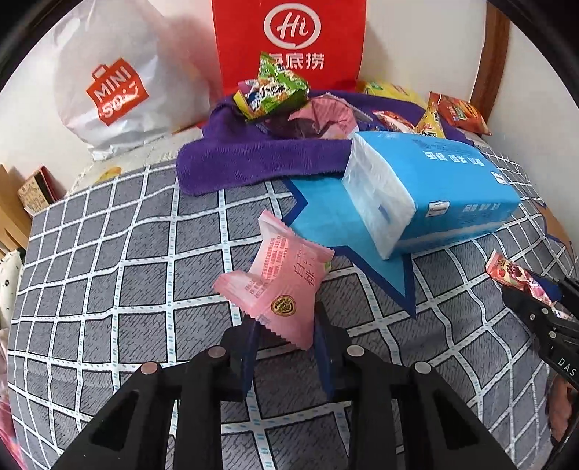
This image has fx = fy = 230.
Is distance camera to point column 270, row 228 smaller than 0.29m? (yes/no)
Yes
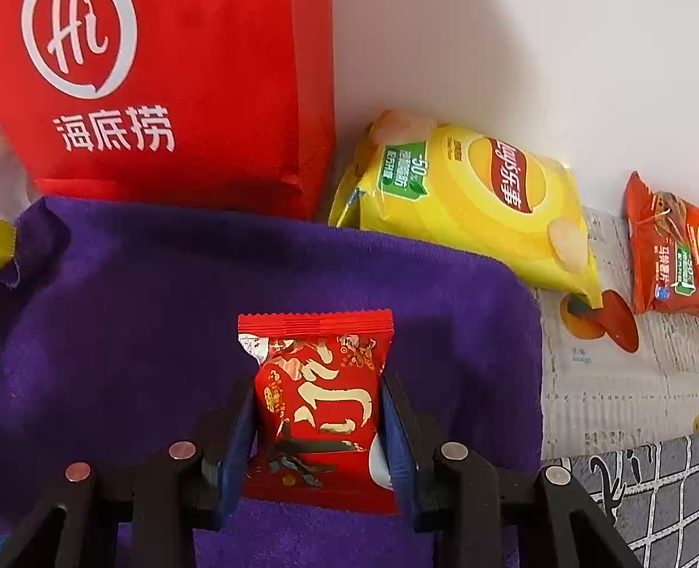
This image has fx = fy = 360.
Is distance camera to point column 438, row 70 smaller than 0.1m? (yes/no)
No
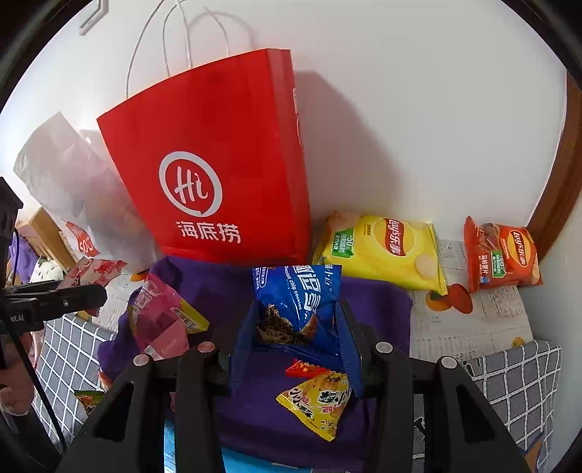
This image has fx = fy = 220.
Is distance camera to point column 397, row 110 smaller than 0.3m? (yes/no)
Yes
